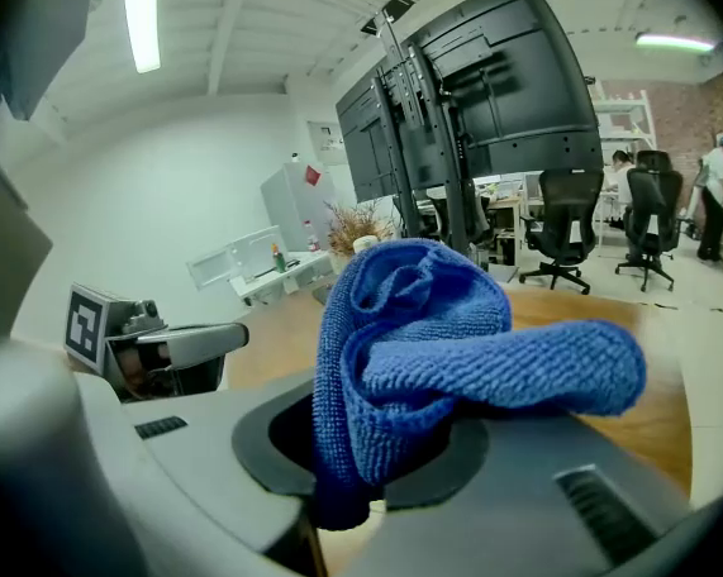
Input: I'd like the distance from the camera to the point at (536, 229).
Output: 118.7 cm
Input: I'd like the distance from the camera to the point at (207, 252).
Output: 154.9 cm
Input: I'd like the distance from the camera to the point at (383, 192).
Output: 92.2 cm
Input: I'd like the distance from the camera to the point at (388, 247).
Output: 10.1 cm
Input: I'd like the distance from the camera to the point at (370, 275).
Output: 9.6 cm
